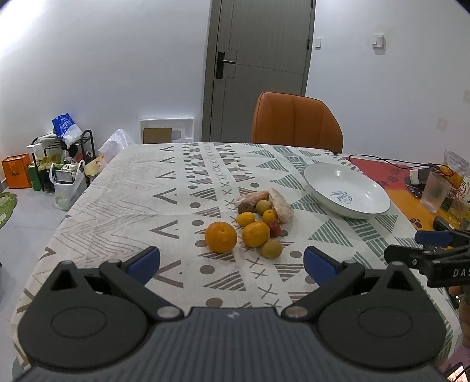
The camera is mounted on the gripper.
Prompt: If this photo were flipped top-to-bottom, on which side of centre would the white plate located at (341, 189) be: left or right?
A) right
B) left
Response: A

Prompt: Bucketing x into two bins where bin 0 is the left half, which does the part of the white plate located at (341, 189) fall in, column 1 or column 0?
A) column 1
B) column 0
Response: A

